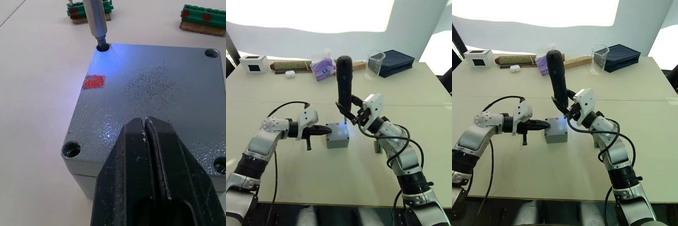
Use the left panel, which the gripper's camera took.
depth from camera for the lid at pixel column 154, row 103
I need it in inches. Approx. 4.5 inches.
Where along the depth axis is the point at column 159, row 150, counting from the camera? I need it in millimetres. Approx. 72 millimetres.
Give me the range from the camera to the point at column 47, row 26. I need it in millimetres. Approx. 244 millimetres.
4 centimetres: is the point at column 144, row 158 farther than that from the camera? Yes.
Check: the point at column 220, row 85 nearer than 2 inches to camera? No.
